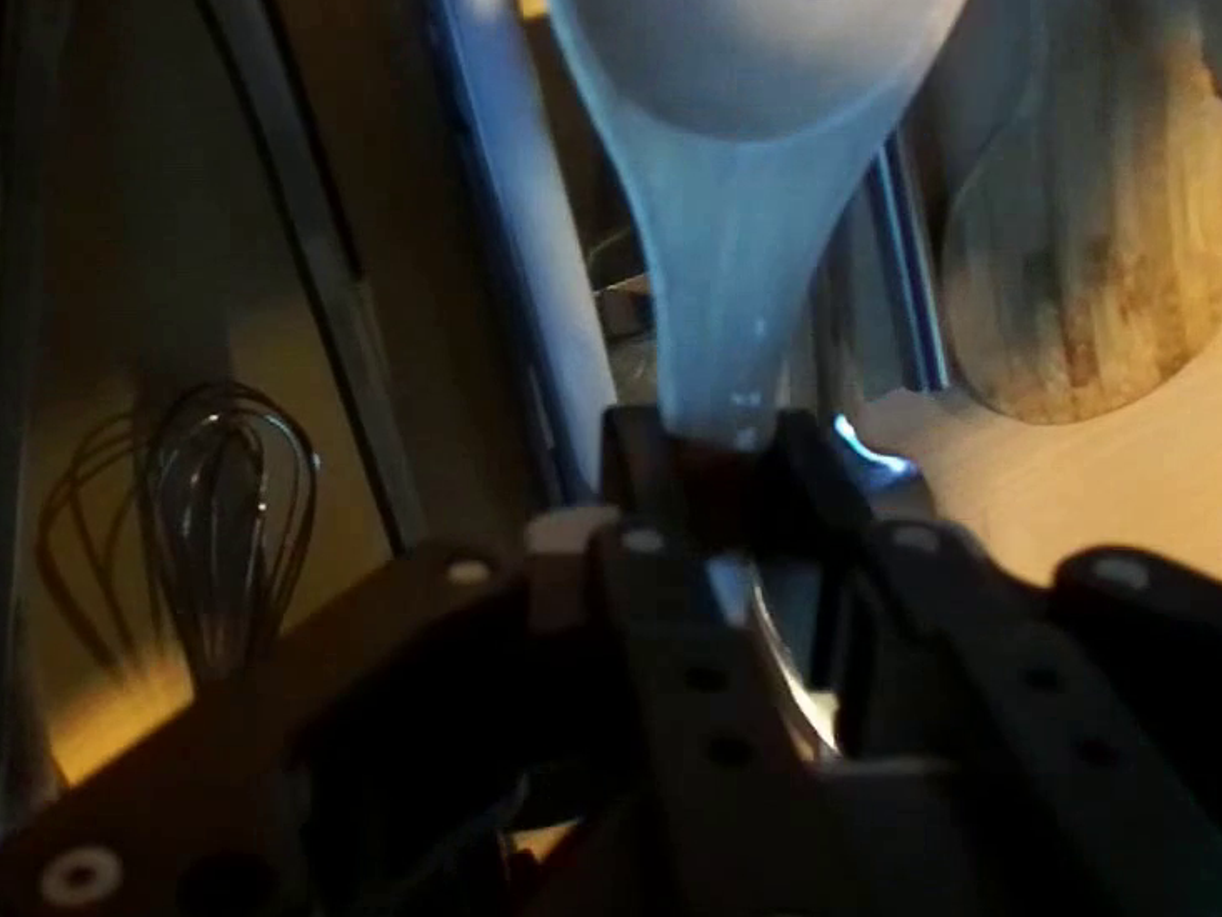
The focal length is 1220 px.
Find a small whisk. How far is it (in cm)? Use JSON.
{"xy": [234, 494], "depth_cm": 28.3}
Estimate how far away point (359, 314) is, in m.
0.256
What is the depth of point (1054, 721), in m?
0.092
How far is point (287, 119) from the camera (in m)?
0.239
